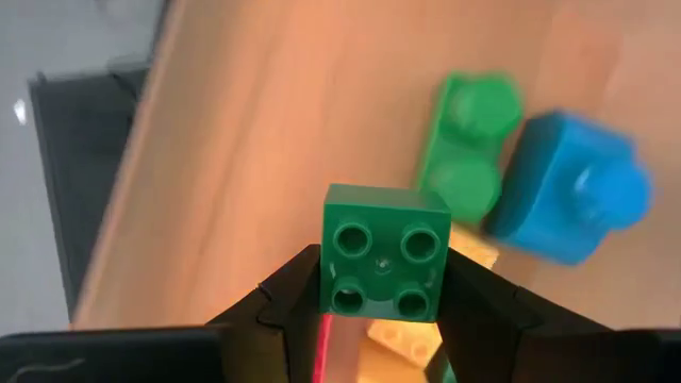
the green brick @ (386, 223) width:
0.030 m.
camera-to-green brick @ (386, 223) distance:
0.082 m.
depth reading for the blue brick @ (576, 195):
0.122 m.
